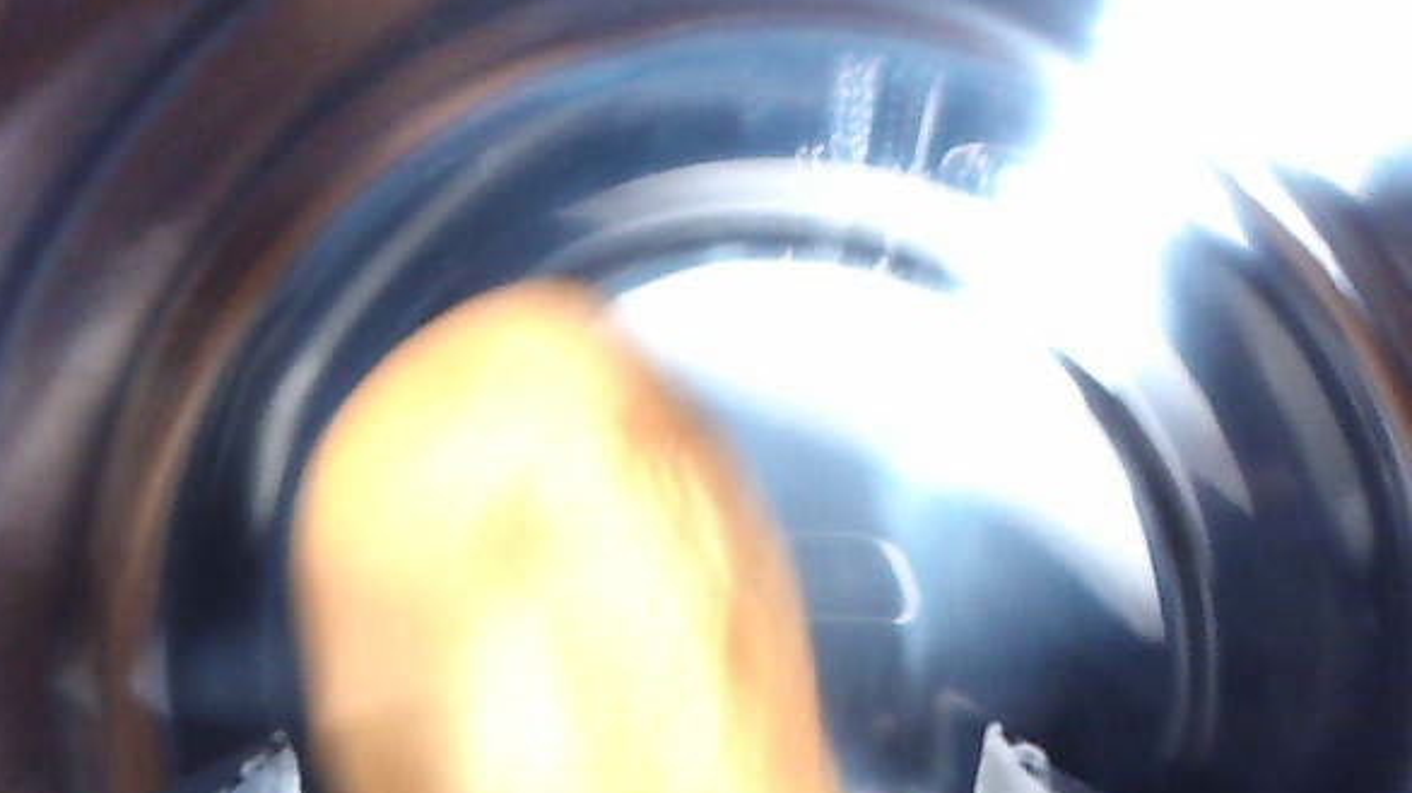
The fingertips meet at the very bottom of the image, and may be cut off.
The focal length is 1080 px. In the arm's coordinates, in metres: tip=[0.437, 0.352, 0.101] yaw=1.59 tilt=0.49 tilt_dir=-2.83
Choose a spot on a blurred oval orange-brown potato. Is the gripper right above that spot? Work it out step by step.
Blurred oval orange-brown potato: at (555, 680)
Where the gripper would land: (658, 765)
Gap right in the picture ≈ -0.009 m
Gap up in the picture ≈ 0.010 m
Picture right, in the arm's axes = (cos(yaw), sin(yaw)) = (cos(1.59), sin(1.59)) = (-0.019, 1.000)
Picture up, in the arm's axes = (-sin(yaw), cos(yaw)) = (-1.000, -0.019)
Move = gap right × picture right + gap up × picture up = -0.009 × (-0.019, 1.000) + 0.010 × (-1.000, -0.019) = (-0.010, -0.009) m
Goal = tip + move = (0.437, 0.352) + (-0.010, -0.009) = (0.427, 0.343) m
Distance to move = √((-0.010)² + (-0.009)²) = 0.013 m
Lined up (within 0.02 m)? 0.013 < 0.02, so yes
